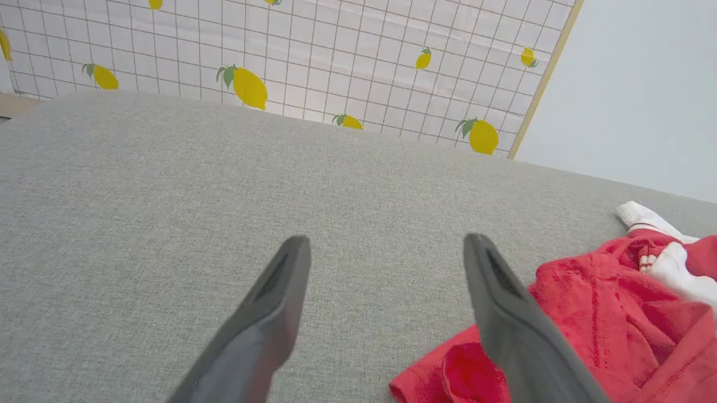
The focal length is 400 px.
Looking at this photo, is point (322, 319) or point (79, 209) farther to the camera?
point (79, 209)

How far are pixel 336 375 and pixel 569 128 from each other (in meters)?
1.17

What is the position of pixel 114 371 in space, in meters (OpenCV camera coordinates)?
(-0.111, 0.077, 0.174)

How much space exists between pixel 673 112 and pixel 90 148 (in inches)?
53.37

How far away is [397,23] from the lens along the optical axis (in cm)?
85.1

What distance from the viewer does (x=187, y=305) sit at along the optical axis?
207 mm

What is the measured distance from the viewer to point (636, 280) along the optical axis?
0.23m

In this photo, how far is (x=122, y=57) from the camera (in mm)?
897

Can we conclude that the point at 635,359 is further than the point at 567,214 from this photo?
No

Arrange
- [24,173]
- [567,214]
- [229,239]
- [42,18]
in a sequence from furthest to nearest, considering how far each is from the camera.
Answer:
1. [42,18]
2. [567,214]
3. [24,173]
4. [229,239]

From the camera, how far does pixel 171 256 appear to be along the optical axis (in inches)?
9.19

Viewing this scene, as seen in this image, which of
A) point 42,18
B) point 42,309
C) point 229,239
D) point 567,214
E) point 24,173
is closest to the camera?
point 42,309

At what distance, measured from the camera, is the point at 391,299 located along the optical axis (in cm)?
23.5

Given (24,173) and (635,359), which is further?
(24,173)

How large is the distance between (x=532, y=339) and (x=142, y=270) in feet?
0.71

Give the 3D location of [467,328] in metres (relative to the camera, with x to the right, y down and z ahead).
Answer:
(0.061, 0.072, 0.215)

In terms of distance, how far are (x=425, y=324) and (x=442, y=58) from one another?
0.79 metres

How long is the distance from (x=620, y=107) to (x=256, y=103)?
979 mm

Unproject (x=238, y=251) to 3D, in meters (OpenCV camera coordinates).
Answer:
(-0.076, 0.031, 0.245)

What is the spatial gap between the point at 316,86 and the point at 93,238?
75.2 centimetres

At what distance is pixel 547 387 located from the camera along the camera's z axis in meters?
0.06

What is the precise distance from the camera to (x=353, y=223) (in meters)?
0.29

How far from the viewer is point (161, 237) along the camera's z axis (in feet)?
0.81
